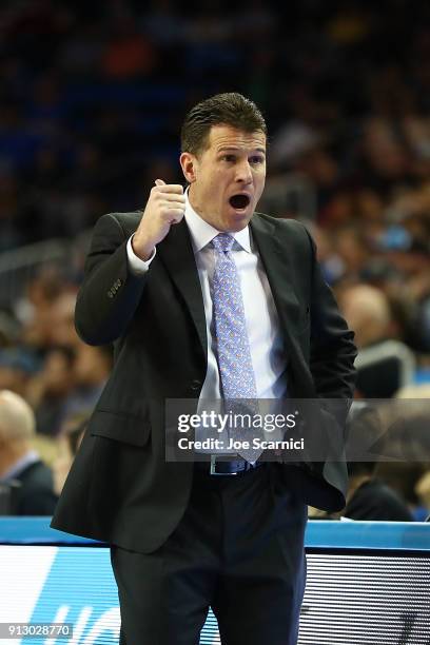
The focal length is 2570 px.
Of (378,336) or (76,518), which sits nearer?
(76,518)

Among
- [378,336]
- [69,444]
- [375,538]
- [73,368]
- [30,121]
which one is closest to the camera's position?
[375,538]

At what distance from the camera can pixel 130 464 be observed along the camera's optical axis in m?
5.96

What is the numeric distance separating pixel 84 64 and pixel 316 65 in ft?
14.2

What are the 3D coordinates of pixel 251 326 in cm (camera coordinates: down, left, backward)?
(1, -9, -611)

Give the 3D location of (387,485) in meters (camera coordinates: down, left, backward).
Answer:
(0.63, -0.67, -10.02)

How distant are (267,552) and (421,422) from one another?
1.35m

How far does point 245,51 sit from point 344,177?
6108mm

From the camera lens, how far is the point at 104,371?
59.2 feet

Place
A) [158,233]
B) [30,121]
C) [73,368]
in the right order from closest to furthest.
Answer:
1. [158,233]
2. [73,368]
3. [30,121]

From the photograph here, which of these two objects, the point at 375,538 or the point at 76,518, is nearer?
the point at 76,518

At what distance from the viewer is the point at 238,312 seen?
19.8 ft

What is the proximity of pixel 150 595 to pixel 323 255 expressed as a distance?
14.9 meters

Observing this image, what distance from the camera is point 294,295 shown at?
621 cm

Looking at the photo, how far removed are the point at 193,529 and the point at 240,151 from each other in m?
0.87

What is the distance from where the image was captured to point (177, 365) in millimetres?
5918

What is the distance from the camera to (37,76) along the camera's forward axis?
31.3m

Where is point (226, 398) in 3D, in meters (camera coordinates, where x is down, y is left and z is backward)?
(0.18, -0.03, -5.89)

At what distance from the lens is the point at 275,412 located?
602 centimetres

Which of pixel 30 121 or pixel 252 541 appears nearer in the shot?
pixel 252 541

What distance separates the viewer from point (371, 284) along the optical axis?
56.8 ft

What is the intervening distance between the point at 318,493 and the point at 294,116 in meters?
20.8

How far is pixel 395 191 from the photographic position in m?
22.3
